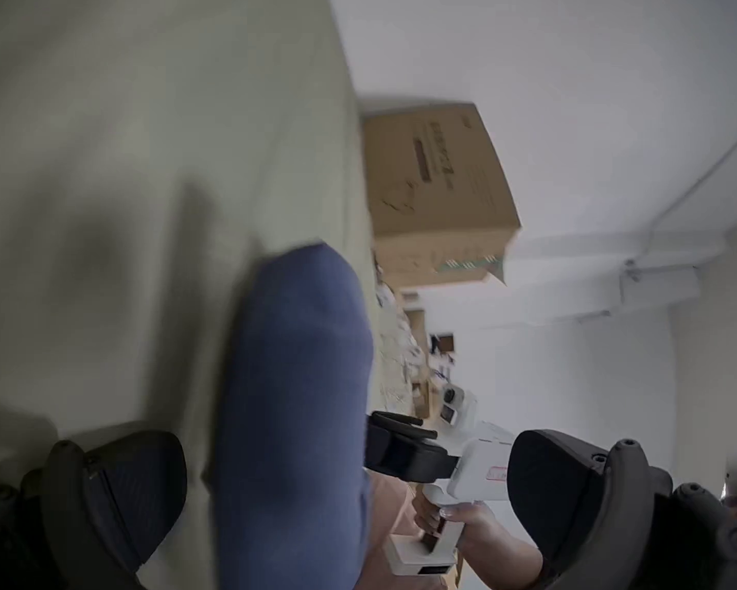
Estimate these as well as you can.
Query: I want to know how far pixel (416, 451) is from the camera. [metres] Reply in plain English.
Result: The z-distance from the camera to pixel (416, 451) is 0.223 metres.
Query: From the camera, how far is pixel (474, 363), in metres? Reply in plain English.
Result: Pixel (474, 363) lies at roughly 3.320 metres from the camera.
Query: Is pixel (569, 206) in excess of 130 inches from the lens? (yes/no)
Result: No.
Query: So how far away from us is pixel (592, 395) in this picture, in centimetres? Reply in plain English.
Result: The z-distance from the camera to pixel (592, 395) is 302.4 centimetres.
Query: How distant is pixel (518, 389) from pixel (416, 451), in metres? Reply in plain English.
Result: From pixel (416, 451) to pixel (518, 389) it is 3.612 metres.
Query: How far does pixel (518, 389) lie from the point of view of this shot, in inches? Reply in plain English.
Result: Pixel (518, 389) sits 125.4 inches from the camera.
